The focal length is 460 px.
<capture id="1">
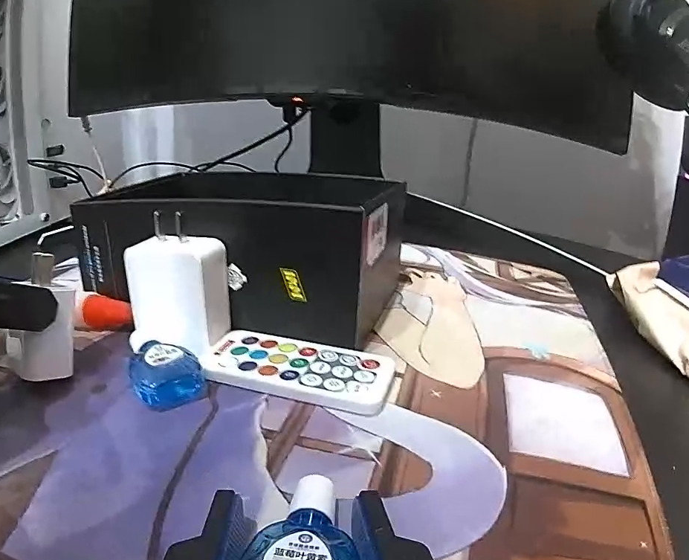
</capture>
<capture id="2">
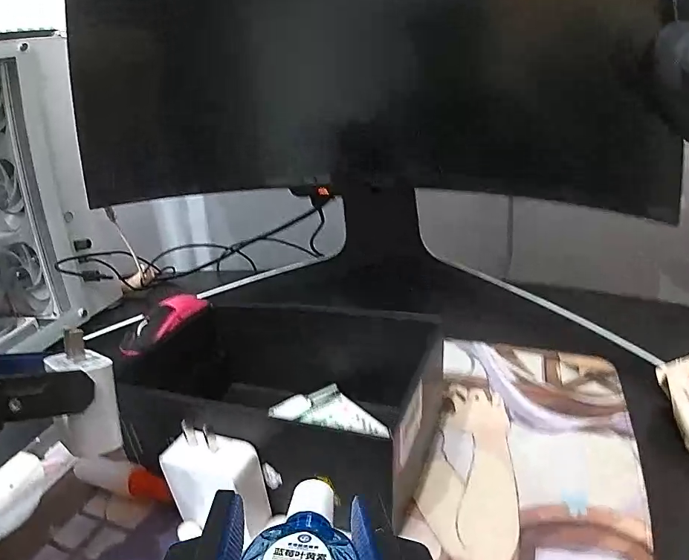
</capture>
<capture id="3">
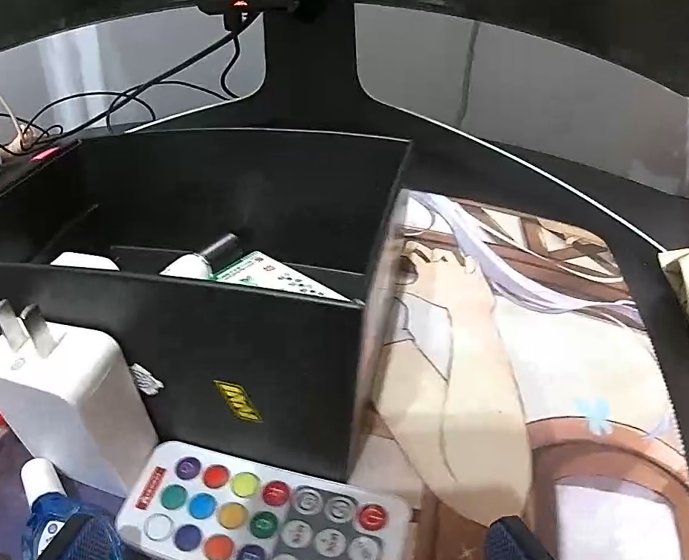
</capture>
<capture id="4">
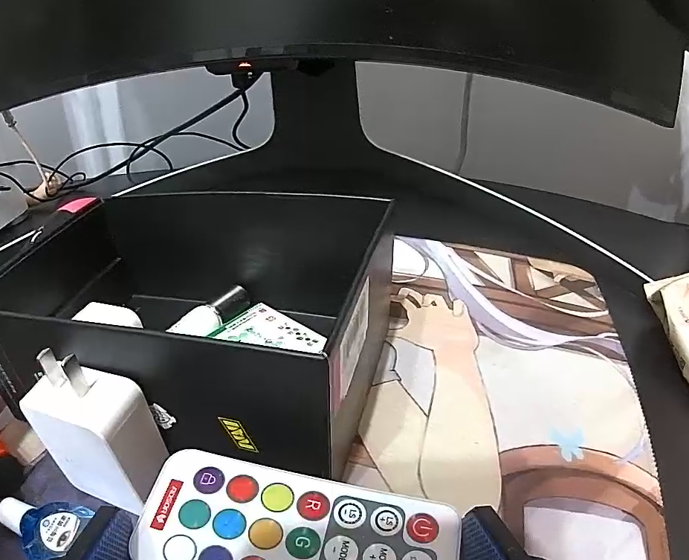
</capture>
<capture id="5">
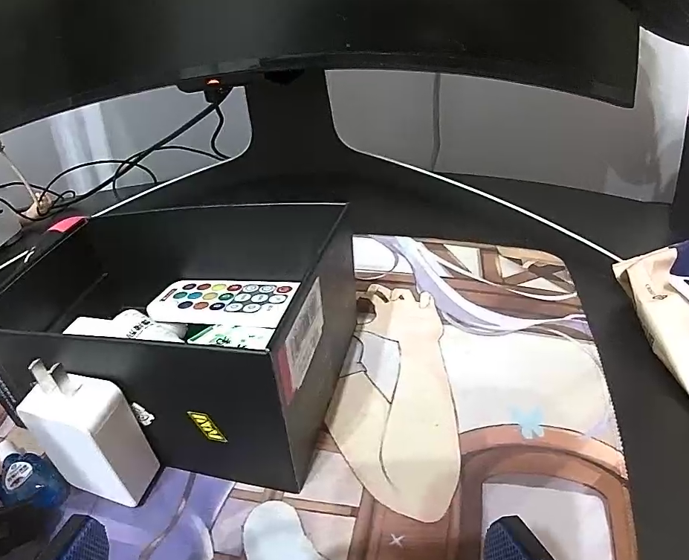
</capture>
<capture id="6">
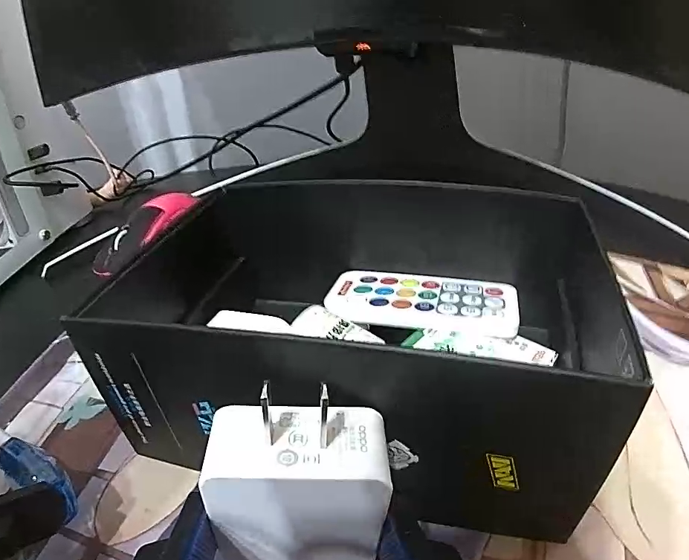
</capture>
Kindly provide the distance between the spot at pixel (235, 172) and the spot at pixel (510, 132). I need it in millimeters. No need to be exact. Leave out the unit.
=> 312
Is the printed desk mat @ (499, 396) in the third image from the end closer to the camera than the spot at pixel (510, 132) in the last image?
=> Yes
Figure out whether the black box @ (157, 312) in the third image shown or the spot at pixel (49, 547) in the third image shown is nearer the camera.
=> spot at pixel (49, 547) in the third image shown
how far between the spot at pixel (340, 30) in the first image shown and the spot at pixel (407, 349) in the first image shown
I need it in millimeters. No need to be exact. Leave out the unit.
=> 313
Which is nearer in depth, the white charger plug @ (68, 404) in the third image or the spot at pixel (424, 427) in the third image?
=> white charger plug @ (68, 404) in the third image
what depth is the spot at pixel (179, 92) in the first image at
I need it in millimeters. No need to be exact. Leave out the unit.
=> 439
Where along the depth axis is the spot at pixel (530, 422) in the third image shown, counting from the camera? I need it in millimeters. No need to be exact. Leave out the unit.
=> 158
